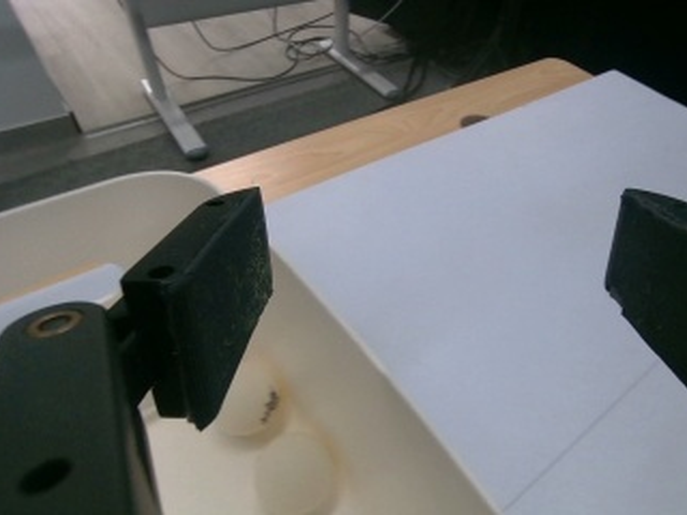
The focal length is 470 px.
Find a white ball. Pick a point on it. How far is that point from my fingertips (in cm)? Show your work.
Where the fingertips would meet: pixel (430, 237), depth ≈ 10.8 cm
White ball: pixel (295, 466), depth ≈ 25.3 cm
Ahead = object depth - fingertip depth = 25.3 - 10.8 = 14.5 cm
Right of the fingertips ≈ -6.7 cm
Down from the fingertips ≈ 11.9 cm
Distance = √(ahead² + right² + down²) = √(14.5² + (-6.7)² + 11.9²) = 19.9 cm
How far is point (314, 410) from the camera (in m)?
0.244
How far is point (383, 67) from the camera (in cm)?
210.3
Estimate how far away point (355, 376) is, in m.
0.168
